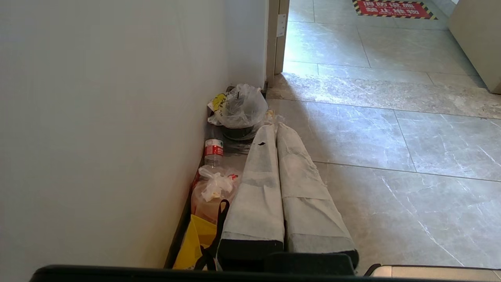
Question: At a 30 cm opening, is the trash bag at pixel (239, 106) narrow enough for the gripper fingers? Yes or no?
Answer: yes

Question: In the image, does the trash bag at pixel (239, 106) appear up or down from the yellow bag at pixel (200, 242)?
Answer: up

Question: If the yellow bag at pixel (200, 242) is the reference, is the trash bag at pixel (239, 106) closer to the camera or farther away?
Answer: farther

